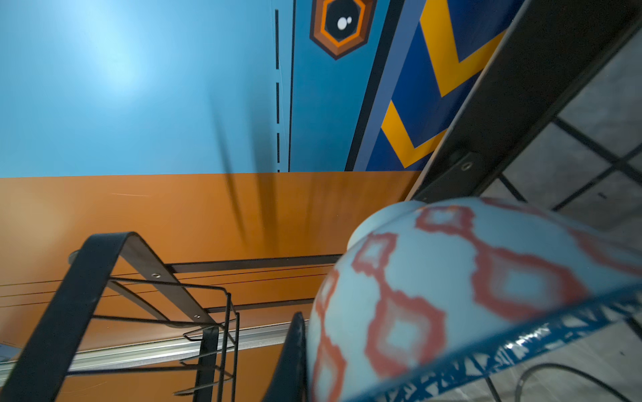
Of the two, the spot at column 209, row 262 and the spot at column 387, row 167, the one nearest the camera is the spot at column 387, row 167.
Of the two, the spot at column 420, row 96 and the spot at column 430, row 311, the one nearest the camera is the spot at column 430, row 311.
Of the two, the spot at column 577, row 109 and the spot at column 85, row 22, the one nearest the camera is the spot at column 577, row 109.
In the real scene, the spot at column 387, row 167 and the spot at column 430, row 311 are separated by 9.0 in, point to point.
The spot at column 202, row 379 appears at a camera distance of 9.4 in.
